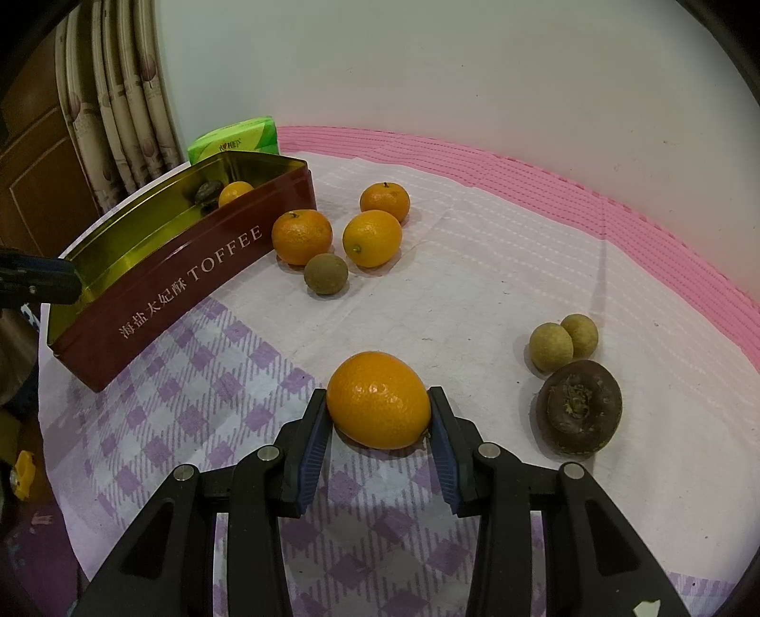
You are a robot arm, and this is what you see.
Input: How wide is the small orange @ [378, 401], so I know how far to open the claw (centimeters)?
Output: 3.9 cm
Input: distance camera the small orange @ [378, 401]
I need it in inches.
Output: 3.8 in
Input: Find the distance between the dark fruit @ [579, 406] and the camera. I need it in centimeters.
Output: 9.5 cm
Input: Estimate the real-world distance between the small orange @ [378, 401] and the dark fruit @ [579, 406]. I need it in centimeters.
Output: 8.2 cm
